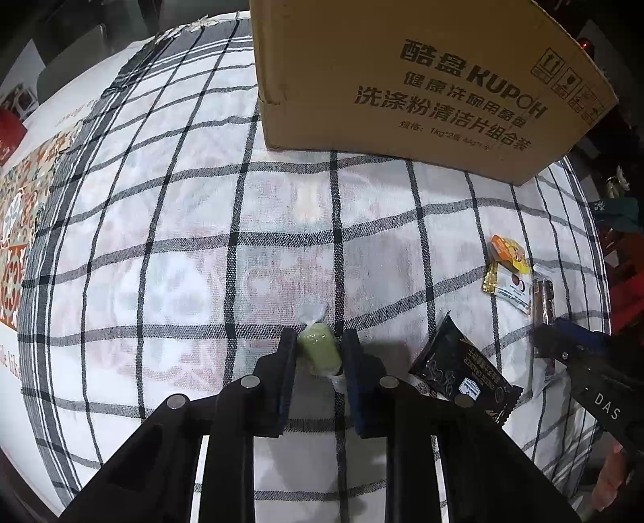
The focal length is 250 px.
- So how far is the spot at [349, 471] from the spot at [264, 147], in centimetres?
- 21.7 centimetres
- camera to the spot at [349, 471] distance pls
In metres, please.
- 0.110 metres
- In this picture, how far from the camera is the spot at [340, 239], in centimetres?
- 14.3 centimetres
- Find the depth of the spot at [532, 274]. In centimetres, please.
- 14.9 centimetres
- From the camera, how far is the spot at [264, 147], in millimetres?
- 156 millimetres
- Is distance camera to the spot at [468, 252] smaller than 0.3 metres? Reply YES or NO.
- YES
